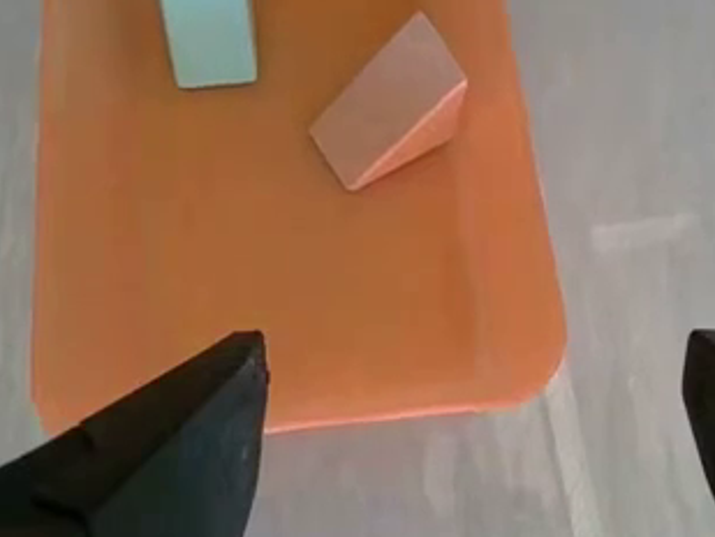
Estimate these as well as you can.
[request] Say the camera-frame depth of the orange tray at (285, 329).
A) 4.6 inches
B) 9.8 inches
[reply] B
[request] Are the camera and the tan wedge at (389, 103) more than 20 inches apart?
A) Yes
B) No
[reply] B
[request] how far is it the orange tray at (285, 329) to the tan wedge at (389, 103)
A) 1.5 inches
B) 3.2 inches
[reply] B
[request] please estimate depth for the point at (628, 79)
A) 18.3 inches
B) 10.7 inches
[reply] B
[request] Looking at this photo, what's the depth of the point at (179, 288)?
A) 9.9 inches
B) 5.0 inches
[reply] A
